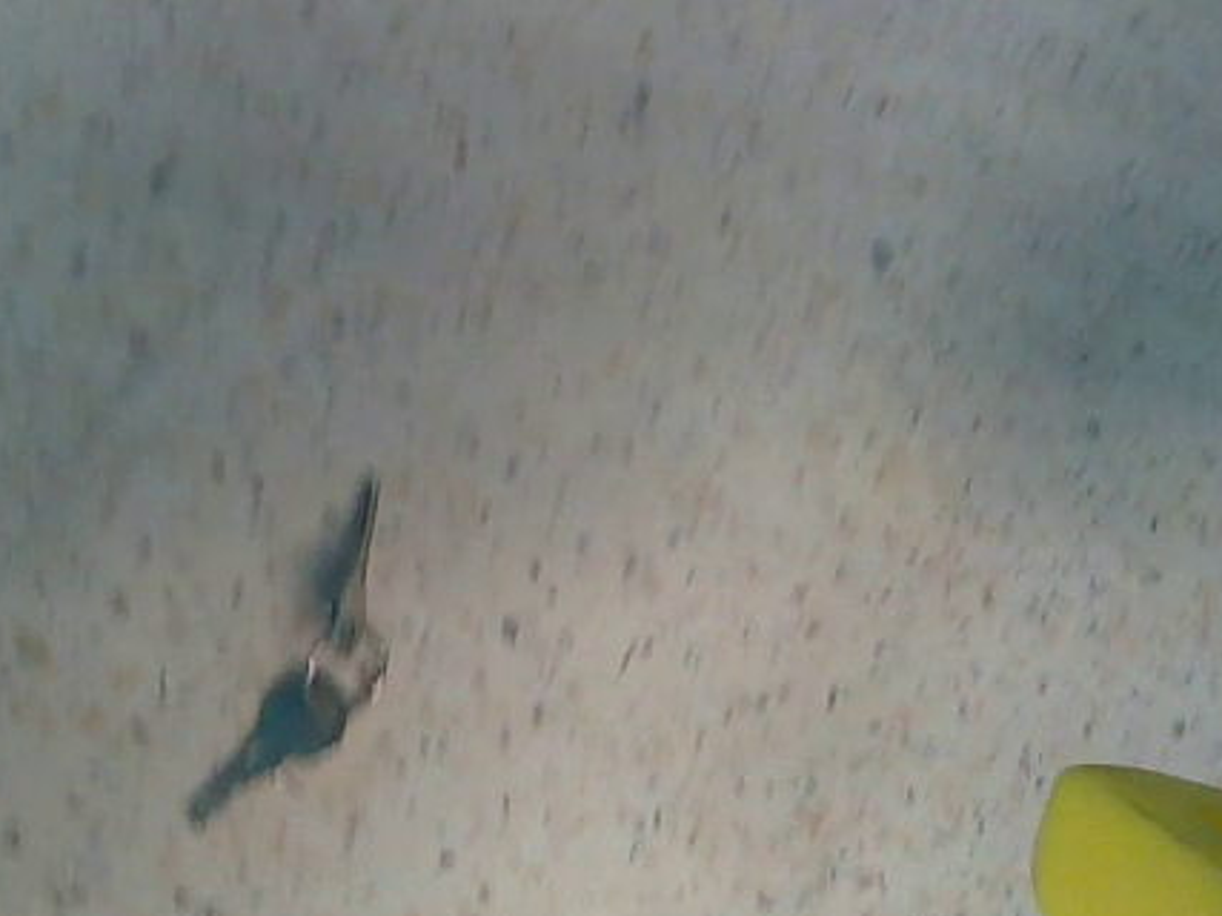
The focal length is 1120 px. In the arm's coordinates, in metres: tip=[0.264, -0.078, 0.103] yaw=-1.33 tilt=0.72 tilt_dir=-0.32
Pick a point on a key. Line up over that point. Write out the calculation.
Key: pixel (310, 676)
Where the gripper would land: (240, 685)
Offset right in the image ≈ 0.010 m
Offset up in the image ≈ 0.001 m
Image right, in the arm's axes = (cos(yaw), sin(yaw)) = (cos(-1.33), sin(-1.33)) = (0.238, -0.971)
Image up, in the arm's axes = (-sin(yaw), cos(yaw)) = (0.971, 0.238)
Move = offset right · image right + offset up · image up = 0.010 · (0.238, -0.971) + 0.001 · (0.971, 0.238) = (0.003, -0.009) m
New position = tip + move = (0.264, -0.078) + (0.003, -0.009) = (0.267, -0.087) m
Distance to move = √(0.003² + (-0.009)²) = 0.009 m
Lined up before moving (within 0.02 m)? 0.009 < 0.02, so yes
